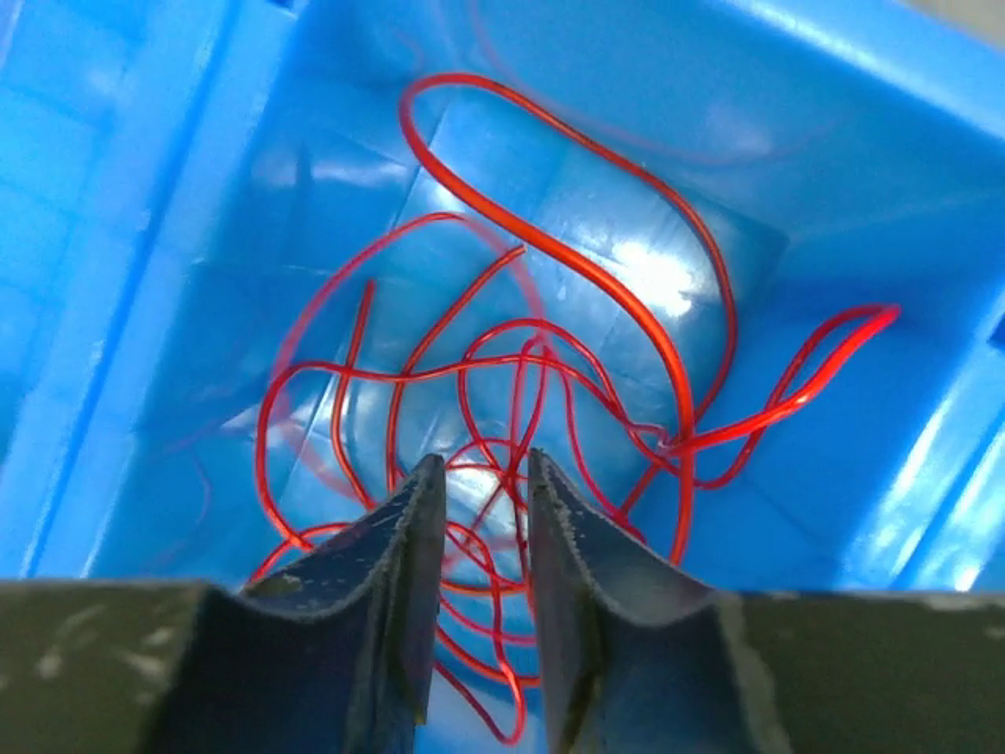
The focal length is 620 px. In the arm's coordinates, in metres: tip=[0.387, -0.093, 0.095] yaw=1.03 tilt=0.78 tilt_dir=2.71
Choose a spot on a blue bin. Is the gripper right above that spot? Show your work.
Blue bin: pixel (204, 153)
Going straight down, the gripper lands at: (511, 417)
Offset right in the picture: about -0.047 m
Offset up in the picture: about 0.064 m
Picture right, in the arm's axes = (cos(yaw), sin(yaw)) = (cos(1.03), sin(1.03)) = (0.515, 0.857)
Picture up, in the arm's axes = (-sin(yaw), cos(yaw)) = (-0.857, 0.515)
Move = offset right * picture right + offset up * picture up = -0.047 * (0.515, 0.857) + 0.064 * (-0.857, 0.515) = (-0.079, -0.007) m
Goal = tip + move = (0.387, -0.093) + (-0.079, -0.007) = (0.308, -0.100) m
Length of the move = sqrt((-0.079)^2 + (-0.007)^2) = 0.079 m
Lined up (within 0.02 m)? 0.079 >= 0.02, so no
